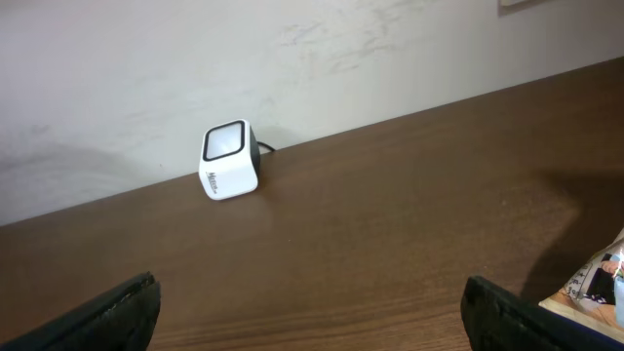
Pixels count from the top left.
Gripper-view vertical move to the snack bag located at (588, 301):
down
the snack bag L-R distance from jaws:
right 0.178 meters
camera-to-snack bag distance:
0.201 meters
